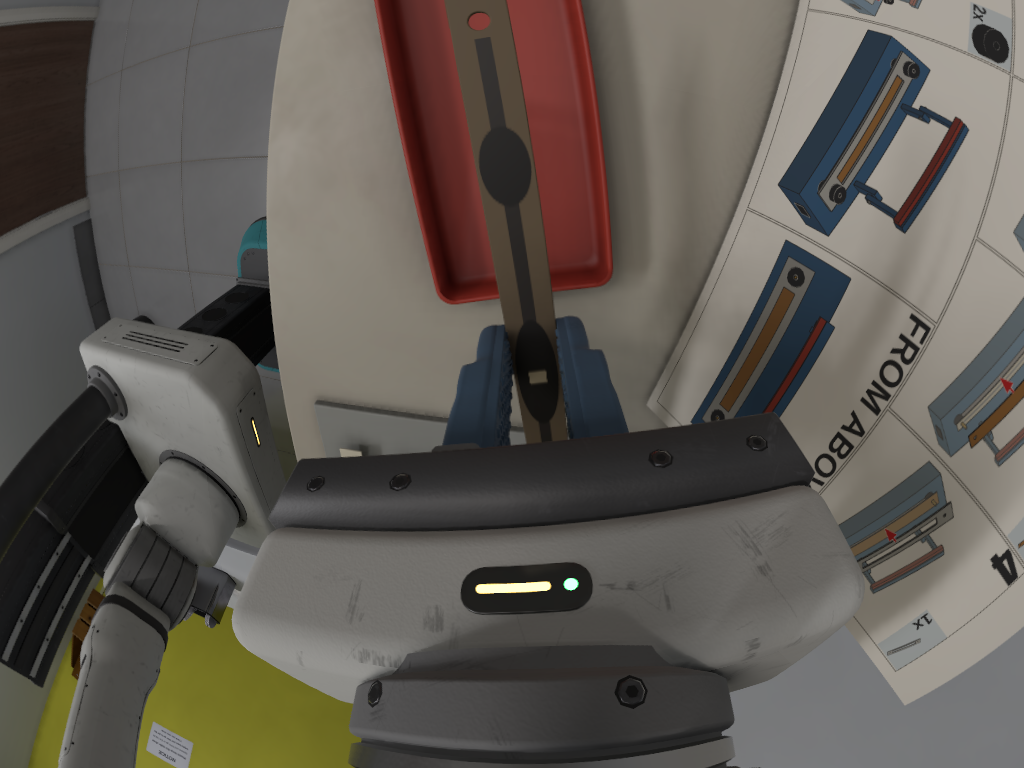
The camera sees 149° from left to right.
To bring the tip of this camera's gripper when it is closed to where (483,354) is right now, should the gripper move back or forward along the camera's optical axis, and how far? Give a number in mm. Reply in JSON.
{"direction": "back", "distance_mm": 24}

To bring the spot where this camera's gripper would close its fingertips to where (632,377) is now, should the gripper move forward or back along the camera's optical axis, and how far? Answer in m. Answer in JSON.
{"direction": "forward", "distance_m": 0.118}

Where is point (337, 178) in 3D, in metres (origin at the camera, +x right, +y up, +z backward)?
(-0.107, 0.127, -0.204)

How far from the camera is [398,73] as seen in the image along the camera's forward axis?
155mm

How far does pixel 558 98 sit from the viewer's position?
0.573 feet

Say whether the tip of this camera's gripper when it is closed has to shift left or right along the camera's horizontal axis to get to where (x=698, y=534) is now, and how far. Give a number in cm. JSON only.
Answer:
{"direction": "right", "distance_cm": 2.0}

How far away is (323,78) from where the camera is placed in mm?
166

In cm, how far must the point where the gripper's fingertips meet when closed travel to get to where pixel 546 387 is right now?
2.1

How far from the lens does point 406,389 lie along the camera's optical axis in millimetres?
294

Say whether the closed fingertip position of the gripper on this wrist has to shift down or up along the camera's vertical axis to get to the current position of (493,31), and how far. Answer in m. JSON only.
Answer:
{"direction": "up", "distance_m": 0.096}

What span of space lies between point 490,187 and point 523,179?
1.2 centimetres

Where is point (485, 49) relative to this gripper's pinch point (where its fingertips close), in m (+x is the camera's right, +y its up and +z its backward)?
(-0.017, 0.091, 0.067)

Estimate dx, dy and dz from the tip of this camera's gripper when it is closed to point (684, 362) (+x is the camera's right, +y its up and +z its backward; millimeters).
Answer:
(110, -3, -91)

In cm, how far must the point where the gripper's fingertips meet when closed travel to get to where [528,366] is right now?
1.0

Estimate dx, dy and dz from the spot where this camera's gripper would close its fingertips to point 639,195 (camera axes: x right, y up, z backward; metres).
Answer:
(0.067, 0.094, -0.045)

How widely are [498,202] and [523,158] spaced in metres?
0.02

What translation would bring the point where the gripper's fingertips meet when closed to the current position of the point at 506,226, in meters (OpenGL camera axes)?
(-0.011, 0.038, 0.032)

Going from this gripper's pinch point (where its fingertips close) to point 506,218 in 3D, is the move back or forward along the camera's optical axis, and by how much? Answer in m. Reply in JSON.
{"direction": "back", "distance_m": 0.033}

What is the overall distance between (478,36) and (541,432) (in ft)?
0.54

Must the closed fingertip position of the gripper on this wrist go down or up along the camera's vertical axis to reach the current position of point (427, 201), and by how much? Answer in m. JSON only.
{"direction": "up", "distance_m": 0.085}
